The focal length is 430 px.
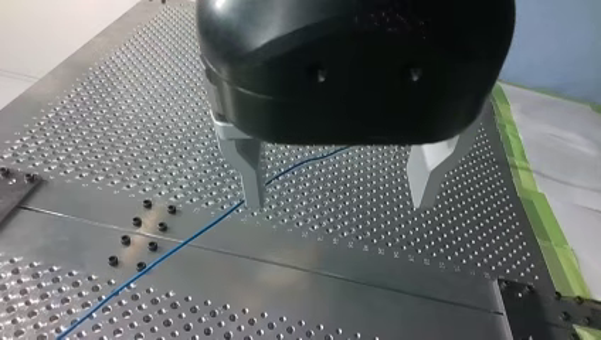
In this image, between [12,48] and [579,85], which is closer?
[579,85]

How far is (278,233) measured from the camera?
53.7cm

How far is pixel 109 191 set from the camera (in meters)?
0.532

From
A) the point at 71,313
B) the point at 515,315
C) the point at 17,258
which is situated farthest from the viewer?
the point at 515,315

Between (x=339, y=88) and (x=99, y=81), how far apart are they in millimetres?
713

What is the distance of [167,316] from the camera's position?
0.425 m

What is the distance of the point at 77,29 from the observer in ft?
5.155

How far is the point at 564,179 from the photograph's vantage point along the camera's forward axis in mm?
774

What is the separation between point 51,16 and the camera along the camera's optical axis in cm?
158.1

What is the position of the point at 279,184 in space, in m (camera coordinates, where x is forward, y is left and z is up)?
(0.604, 0.036, -0.002)

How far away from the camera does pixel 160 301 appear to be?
1.430 ft

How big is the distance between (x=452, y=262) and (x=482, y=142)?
0.335m

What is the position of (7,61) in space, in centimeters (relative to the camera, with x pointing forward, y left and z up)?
(178.8, 123.7, 50.7)

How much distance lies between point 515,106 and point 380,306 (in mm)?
679

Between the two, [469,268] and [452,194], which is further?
[452,194]

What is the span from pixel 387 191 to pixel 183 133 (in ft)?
1.042

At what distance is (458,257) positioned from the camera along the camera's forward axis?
568 mm

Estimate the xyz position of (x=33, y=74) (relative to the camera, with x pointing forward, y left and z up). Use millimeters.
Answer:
(1781, 1123, 450)

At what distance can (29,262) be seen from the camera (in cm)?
43.9

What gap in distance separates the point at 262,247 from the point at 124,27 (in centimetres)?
60.6

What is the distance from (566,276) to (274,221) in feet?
1.306

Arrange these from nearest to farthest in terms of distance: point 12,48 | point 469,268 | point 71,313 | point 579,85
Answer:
point 71,313, point 469,268, point 579,85, point 12,48

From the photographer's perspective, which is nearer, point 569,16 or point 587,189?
point 587,189
